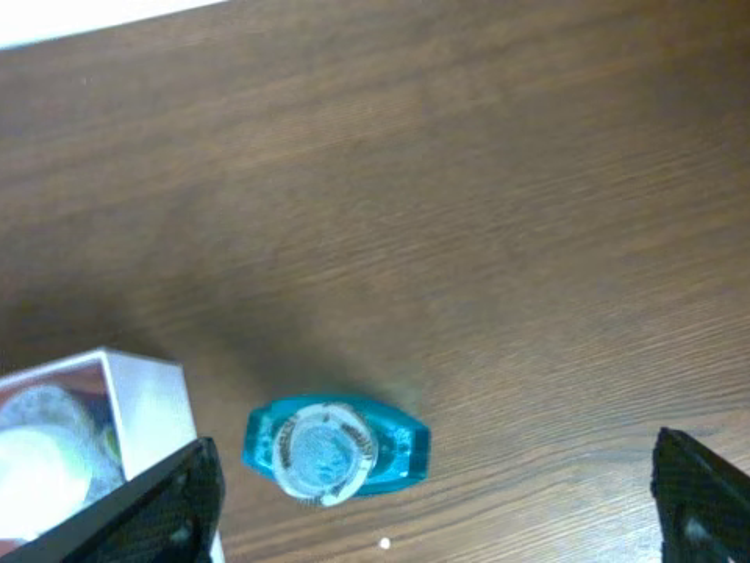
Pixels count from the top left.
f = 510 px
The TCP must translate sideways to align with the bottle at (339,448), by 24 mm to the left.
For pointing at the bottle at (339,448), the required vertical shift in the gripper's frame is down.
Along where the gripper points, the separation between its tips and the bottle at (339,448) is 50 mm.
